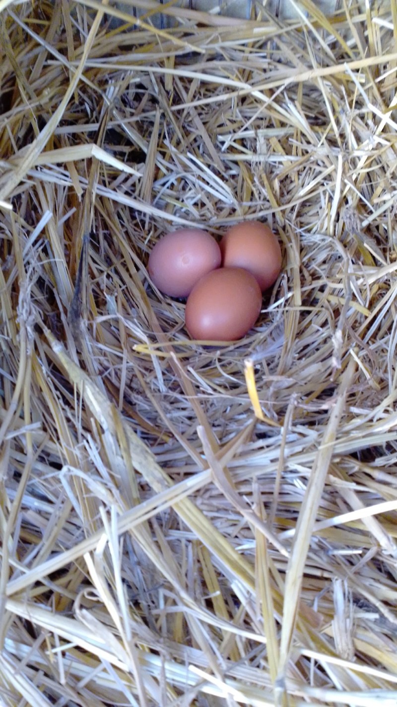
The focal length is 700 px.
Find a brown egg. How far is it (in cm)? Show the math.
Position in the image: (223, 306)
Endpoints: (189, 333), (254, 278)
Size in pixels = √((254 − 189)² + (333 − 278)²) = 85 px
Actual size ≈ 5.3 cm
Depth = focal length × actual size ÷ size in pixels = 700 × 5.3 ÷ 85 = 43.6 cm
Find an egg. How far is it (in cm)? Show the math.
Position in the image: (182, 260)
Endpoints: (154, 283), (212, 237)
Size in pixels = √((212 − 154)² + (283 − 237)²) = 74 px
Actual size ≈ 4.9 cm
Depth = focal length × actual size ÷ size in pixels = 700 × 4.9 ÷ 74 = 46.4 cm
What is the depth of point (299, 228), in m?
0.489
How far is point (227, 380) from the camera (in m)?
0.424
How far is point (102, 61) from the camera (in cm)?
45.6
